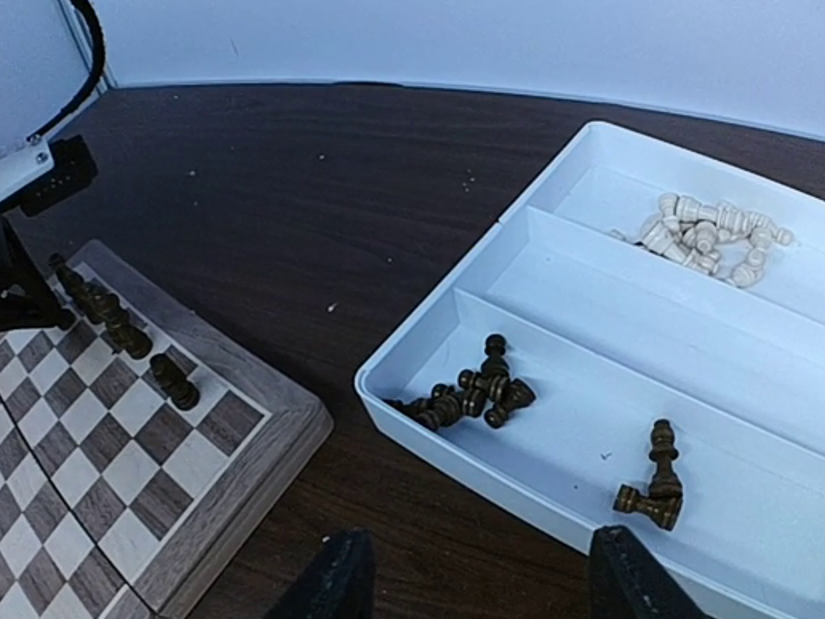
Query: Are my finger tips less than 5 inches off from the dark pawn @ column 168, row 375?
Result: no
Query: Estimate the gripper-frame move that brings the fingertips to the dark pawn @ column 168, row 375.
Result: left by 16.1 centimeters, down by 6.5 centimeters, forward by 14.3 centimeters
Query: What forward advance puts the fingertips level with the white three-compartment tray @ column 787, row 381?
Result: 16.2 centimeters
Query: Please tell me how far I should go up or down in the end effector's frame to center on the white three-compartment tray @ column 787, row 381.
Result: down by 8.3 centimeters
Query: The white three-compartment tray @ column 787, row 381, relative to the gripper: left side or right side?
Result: right
